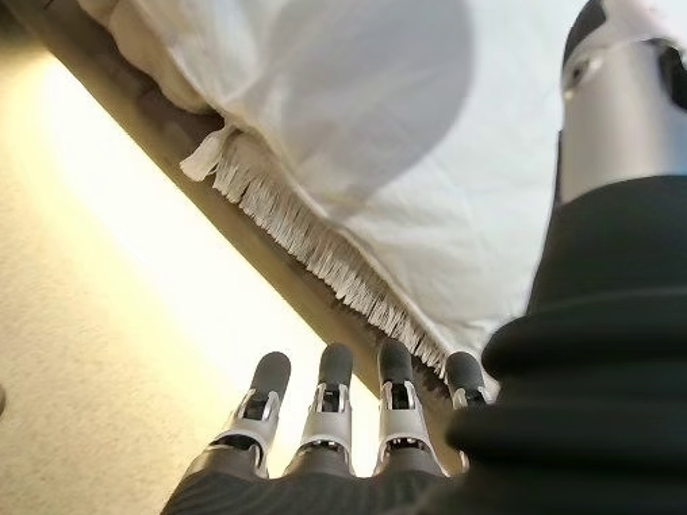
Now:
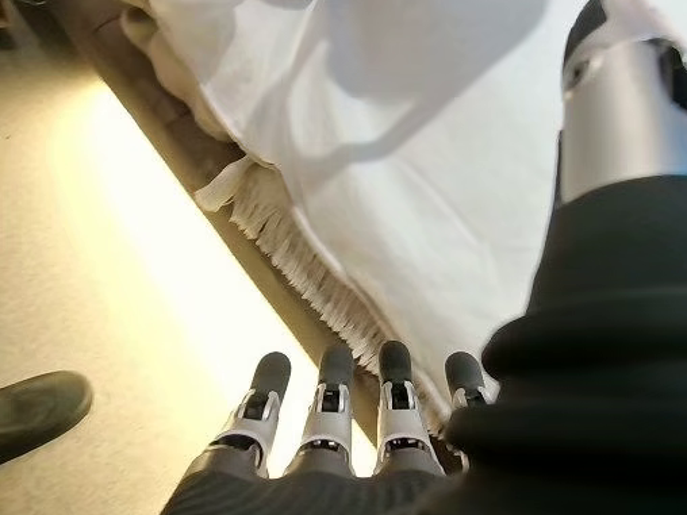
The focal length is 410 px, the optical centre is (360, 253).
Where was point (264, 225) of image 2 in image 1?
[246, 188]
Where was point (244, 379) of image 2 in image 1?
[233, 342]
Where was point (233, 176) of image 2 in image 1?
[216, 146]
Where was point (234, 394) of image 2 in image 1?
[226, 356]
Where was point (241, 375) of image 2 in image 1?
[230, 338]
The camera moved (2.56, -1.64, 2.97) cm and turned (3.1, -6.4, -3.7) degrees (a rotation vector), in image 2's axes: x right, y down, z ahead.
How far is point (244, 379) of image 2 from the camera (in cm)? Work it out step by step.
Match in image 1: (233, 342)
Lens distortion: small
With the camera's turn undone = (233, 342) rotated by (-3.1, 6.4, 3.7) degrees = (274, 356)
Shift in x = 274 - 244 = 30 px
Pixels from centre = 274 - 360 = -86 px
Depth = (focal length * move right - pixels from centre * move ahead) / shift = (410 * 2.56 - (-86) * 2.97) / 30 = (1049.6 - (-255.42)) / 30 = 1305.02 / 30 = 43.5 cm
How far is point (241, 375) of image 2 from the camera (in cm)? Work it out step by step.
Match in image 1: (230, 338)
Lens distortion: small
With the camera's turn undone = (230, 338) rotated by (-3.1, 6.4, 3.7) degrees = (272, 352)
Shift in x = 272 - 241 = 31 px
Pixels from centre = 272 - 360 = -88 px
Depth = (focal length * move right - pixels from centre * move ahead) / shift = (410 * 2.56 - (-88) * 2.97) / 31 = (1049.6 - (-261.36)) / 31 = 1310.96 / 31 = 42.3 cm
